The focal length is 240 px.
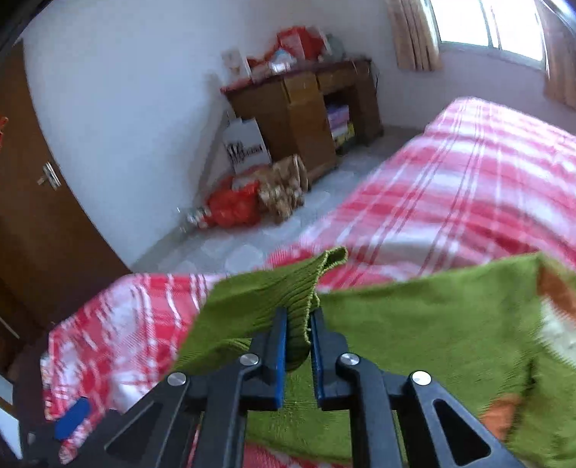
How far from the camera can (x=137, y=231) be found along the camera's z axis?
133.0 centimetres

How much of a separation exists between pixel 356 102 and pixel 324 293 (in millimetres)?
1917

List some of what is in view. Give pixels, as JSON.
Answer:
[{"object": "ribbed cuff", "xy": [293, 292]}]

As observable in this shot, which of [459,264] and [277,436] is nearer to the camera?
[277,436]

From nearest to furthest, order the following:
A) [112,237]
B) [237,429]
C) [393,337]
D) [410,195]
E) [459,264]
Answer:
[237,429] → [393,337] → [459,264] → [410,195] → [112,237]

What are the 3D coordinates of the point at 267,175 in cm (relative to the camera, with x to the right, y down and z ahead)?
(-12.8, -35.7, 140.3)

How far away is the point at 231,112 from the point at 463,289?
1773 mm

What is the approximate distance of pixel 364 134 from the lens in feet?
5.957

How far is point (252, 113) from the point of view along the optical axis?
55.97 inches

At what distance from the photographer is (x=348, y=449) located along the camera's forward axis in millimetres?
91

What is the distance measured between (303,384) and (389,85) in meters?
2.263

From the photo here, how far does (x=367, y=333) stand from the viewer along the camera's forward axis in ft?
0.487

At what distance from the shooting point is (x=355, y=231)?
24.8 centimetres

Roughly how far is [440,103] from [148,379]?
2.246 metres

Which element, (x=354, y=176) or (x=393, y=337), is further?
(x=354, y=176)

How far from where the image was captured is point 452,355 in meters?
0.111

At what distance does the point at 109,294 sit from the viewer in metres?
0.269

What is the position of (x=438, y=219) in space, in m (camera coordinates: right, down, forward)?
(0.164, -0.019, 0.219)
